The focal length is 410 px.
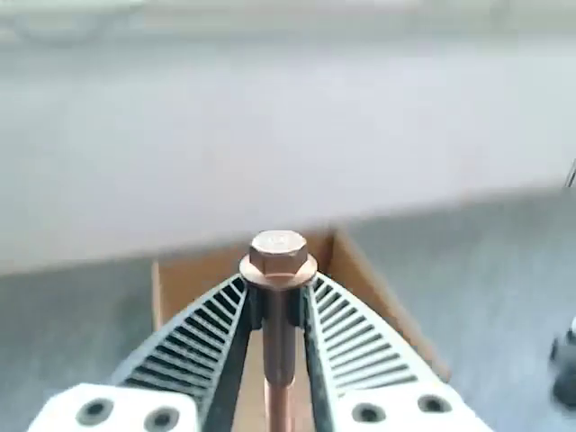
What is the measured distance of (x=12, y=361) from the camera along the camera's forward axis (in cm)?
36.3

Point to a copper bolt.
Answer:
(282,261)

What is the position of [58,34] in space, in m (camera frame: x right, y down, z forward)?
(-0.194, -0.153, 0.343)

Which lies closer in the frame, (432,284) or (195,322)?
(195,322)

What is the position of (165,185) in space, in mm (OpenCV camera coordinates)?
(-138, -33, 458)

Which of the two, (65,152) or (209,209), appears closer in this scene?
(65,152)

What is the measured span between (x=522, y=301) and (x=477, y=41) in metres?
0.303

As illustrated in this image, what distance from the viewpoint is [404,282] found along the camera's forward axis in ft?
1.468

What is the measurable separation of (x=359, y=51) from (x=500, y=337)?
32.3cm

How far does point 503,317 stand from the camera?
15.90 inches

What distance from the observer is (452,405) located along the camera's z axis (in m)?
0.073

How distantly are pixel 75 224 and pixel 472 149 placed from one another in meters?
0.519

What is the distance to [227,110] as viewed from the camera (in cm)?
43.3

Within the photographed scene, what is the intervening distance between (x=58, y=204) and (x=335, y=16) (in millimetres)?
345

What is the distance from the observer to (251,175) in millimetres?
485

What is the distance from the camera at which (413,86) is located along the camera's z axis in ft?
1.614

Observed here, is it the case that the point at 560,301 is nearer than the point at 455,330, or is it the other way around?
the point at 455,330

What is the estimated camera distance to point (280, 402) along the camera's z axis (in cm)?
13.8
